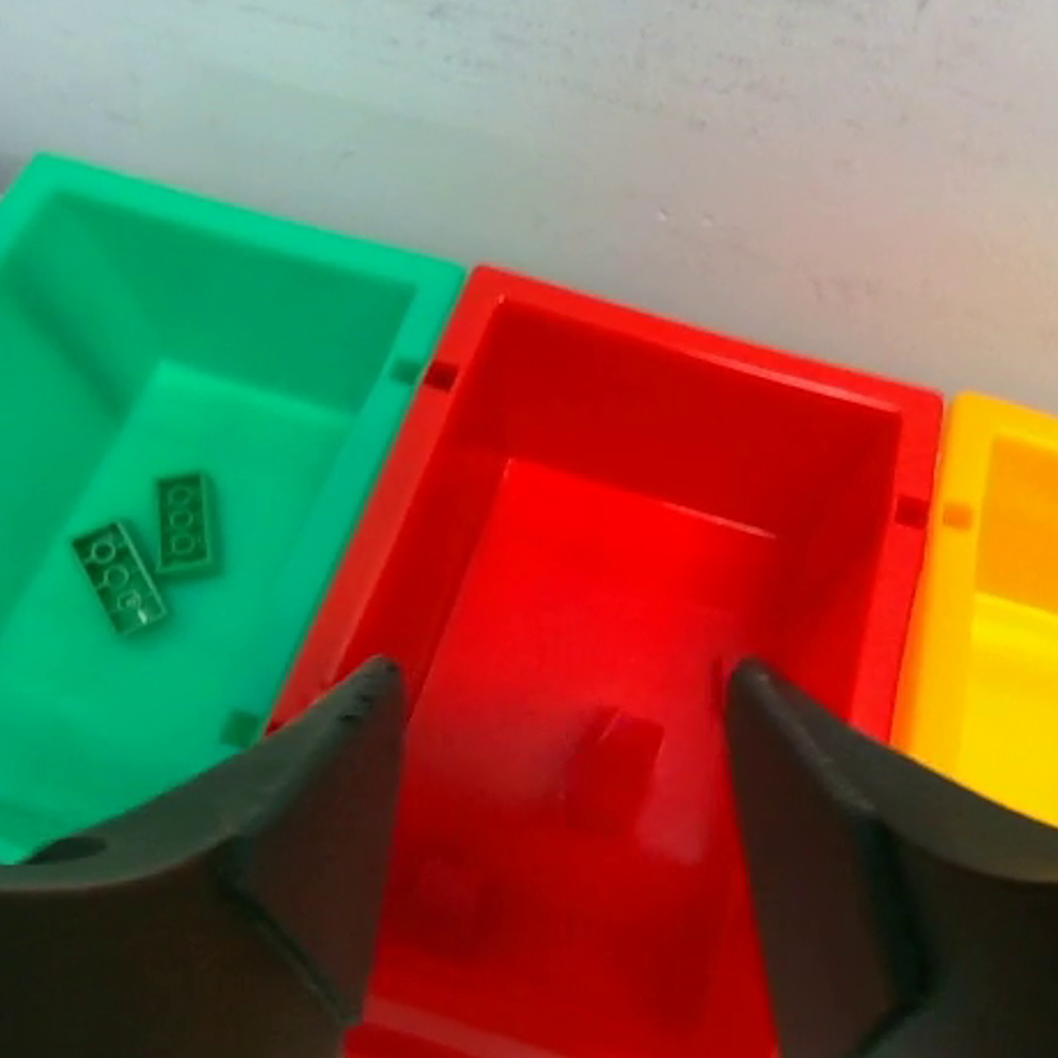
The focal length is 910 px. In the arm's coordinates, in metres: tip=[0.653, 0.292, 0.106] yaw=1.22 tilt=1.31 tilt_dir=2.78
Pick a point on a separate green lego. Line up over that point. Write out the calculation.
Separate green lego: at (109, 550)
Where the gripper would land: (555, 806)
Error right in the image ≈ -0.129 m
Error up in the image ≈ 0.069 m
Image right, in the arm's axes = (cos(yaw), sin(yaw)) = (cos(1.22), sin(1.22)) = (0.344, 0.939)
Image up, in the arm's axes = (-sin(yaw), cos(yaw)) = (-0.939, 0.344)
Move = error right × image right + error up × image up = -0.129 × (0.344, 0.939) + 0.069 × (-0.939, 0.344) = (-0.109, -0.097) m
Target = tip + move = (0.653, 0.292) + (-0.109, -0.097) = (0.544, 0.195) m
Distance to move = √((-0.109)² + (-0.097)²) = 0.146 m
Lined up before the move (within 0.02 m)? 0.146 ≥ 0.02, so no
